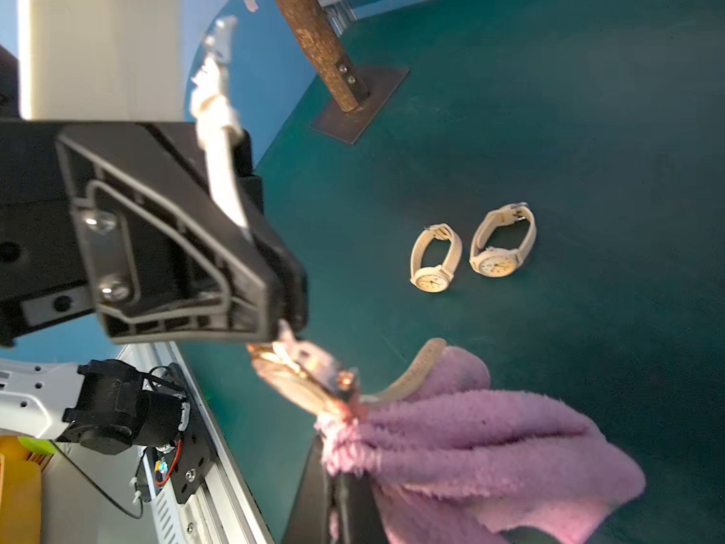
Query: What's the watch near 495,261's width (m)? Roughly is fine. Return JSON.
Result: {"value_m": 0.05}
Query: longest dimension the watch near 495,261
I need it in m. Roughly is fine. Return JSON.
Result: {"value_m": 0.07}
Query: What's the distance from my viewpoint to the watch near 495,261 (m)? Roughly is fine. Return JSON.
Result: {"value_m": 0.29}
